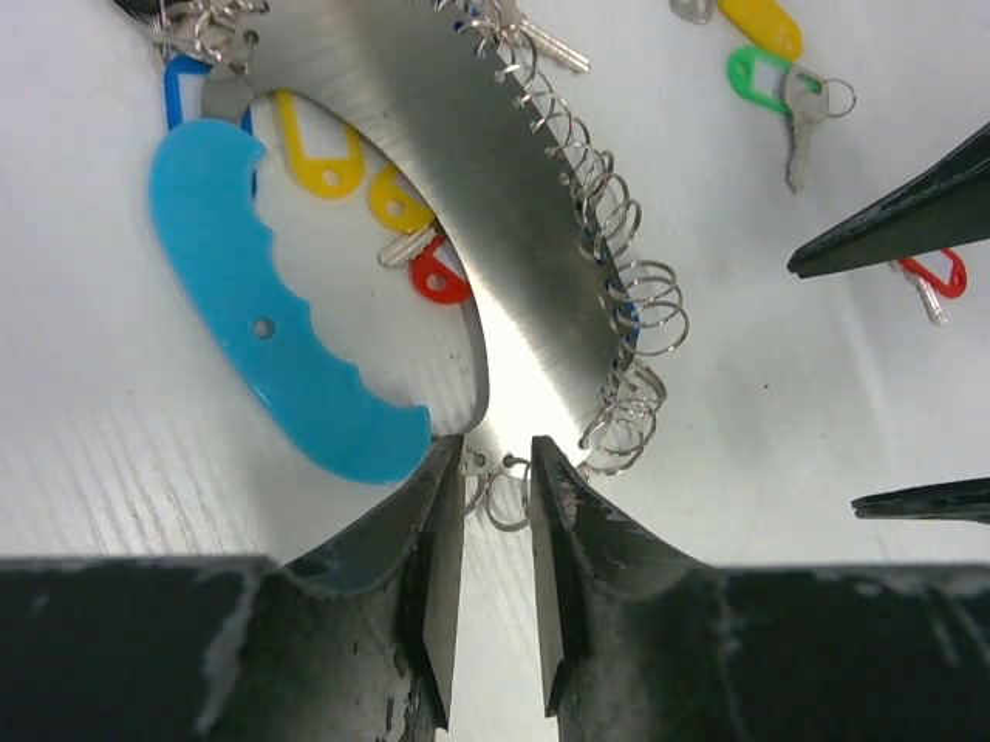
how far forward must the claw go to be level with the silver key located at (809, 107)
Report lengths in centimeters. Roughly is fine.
17 cm.

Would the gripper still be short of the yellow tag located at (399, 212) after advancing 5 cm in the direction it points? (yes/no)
Yes.

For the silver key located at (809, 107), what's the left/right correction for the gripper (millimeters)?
Right 134 mm.

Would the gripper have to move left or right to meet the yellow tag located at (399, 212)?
Left.

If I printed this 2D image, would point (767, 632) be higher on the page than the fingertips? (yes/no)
No.

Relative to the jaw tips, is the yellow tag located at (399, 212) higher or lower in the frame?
Higher.

